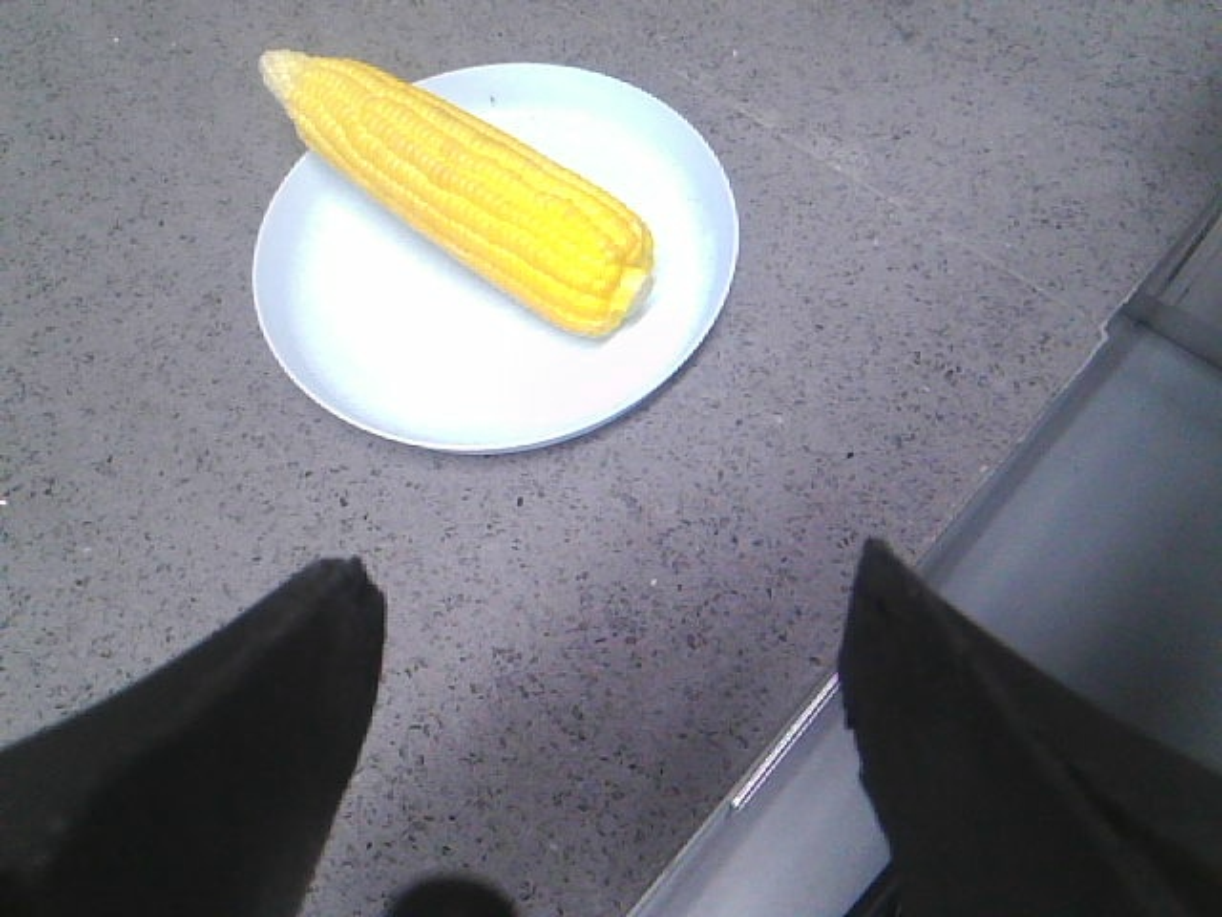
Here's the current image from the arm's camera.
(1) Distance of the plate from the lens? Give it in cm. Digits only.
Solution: 35.6
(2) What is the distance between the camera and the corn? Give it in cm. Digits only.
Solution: 32.0
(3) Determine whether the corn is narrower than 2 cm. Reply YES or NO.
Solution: NO
